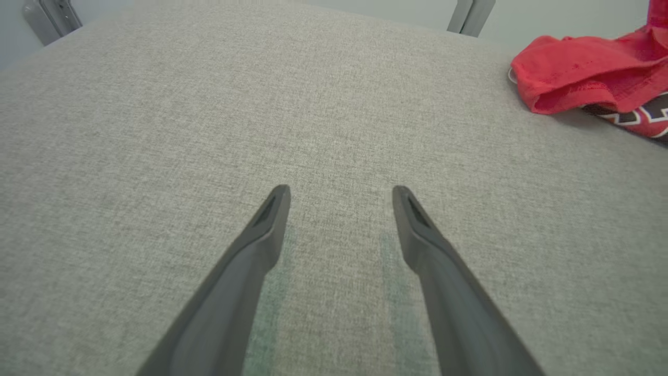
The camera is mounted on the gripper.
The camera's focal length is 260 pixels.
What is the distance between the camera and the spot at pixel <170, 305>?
9.9 cm.
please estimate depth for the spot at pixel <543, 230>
13.7 cm.
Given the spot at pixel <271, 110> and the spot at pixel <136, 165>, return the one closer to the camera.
The spot at pixel <136, 165>.
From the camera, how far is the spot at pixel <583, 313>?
11.4 cm.
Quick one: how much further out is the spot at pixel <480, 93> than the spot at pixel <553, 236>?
7.7 cm.
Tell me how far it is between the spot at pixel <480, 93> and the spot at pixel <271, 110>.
17.1 cm.
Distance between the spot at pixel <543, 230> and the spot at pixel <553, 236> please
0.6 cm.
